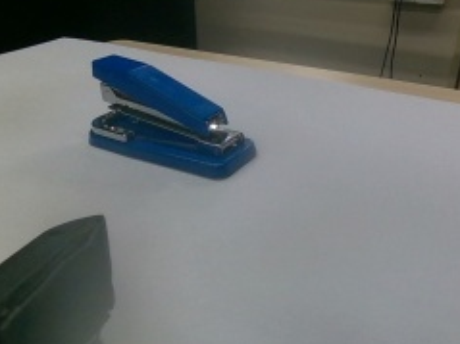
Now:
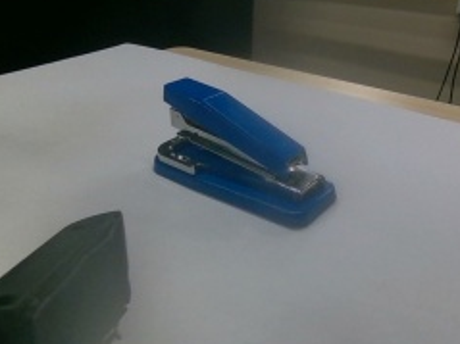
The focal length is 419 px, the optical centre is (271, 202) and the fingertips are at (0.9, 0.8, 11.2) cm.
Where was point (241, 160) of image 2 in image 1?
[168, 124]
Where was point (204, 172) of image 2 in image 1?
[136, 138]
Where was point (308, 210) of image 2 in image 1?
[229, 162]
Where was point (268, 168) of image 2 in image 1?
[192, 128]
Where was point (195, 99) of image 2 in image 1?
[121, 72]
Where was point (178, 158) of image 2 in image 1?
[110, 129]
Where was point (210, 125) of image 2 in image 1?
[137, 95]
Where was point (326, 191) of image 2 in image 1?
[246, 145]
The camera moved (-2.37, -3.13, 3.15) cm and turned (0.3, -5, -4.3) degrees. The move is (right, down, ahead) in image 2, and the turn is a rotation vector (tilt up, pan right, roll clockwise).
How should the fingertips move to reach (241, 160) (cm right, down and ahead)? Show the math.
Same point in image 1: (168, 124)
Lens distortion: small
With the camera's turn undone = (168, 124) rotated by (-0.3, 5, 4.3) degrees = (212, 122)
Shift in y = 122 - 160 = -38 px
Pixels from centre = 122 - 202 = -80 px
Depth = (focal length · move down - pixels from centre · move ahead) / shift = (419 · (-3.13) - (-80) · 3.15) / (-38) = (-1311.47 - (-252)) / (-38) = -1059.47 / (-38) = 27.9 cm
Right of the camera = (x - centre x) · depth / focal length = (241 - 271) · 27.9 / 419 = -2.0 cm
Down from the camera = (y - centre y) · depth / focal length = (160 - 202) · 27.9 / 419 = -2.8 cm
Offset = (right, down, depth) - fingertips = (-2.0, -2.8, 27.9) - (0.9, 0.8, 11.2) = (-2.9, -3.6, 16.7) cm
Is that point where the fingertips would close? no
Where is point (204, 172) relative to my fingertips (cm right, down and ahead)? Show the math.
Same point in image 1: (136, 138)
Lens distortion: small
With the camera's turn undone = (136, 138) rotated by (-0.3, 5, 4.3) degrees = (180, 133)
Shift in y = 133 - 172 = -39 px
Pixels from centre = 133 - 202 = -69 px
Depth = (focal length · move down - pixels from centre · move ahead) / shift = (419 · (-3.13) - (-69) · 3.15) / (-39) = (-1311.47 - (-217.35)) / (-39) = -1094.12 / (-39) = 28.1 cm
Right of the camera = (x - centre x) · depth / focal length = (204 - 271) · 28.1 / 419 = -4.5 cm
Down from the camera = (y - centre y) · depth / focal length = (172 - 202) · 28.1 / 419 = -2.0 cm
Offset = (right, down, depth) - fingertips = (-4.5, -2.0, 28.1) - (0.9, 0.8, 11.2) = (-5.4, -2.8, 16.9) cm
Is that point where the fingertips would close? no
